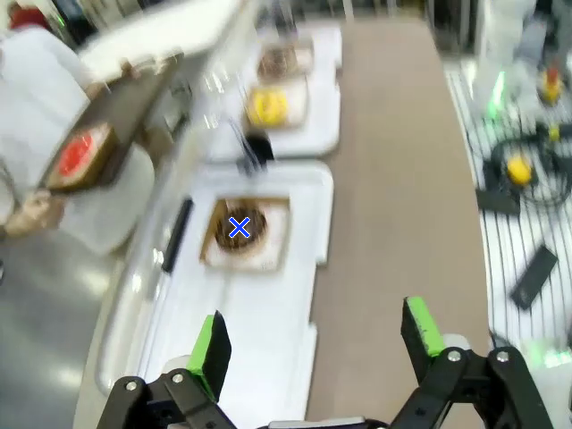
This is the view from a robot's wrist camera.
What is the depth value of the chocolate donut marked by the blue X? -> 54.0 centimetres.
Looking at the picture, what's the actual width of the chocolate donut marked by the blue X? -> 9.0 centimetres.
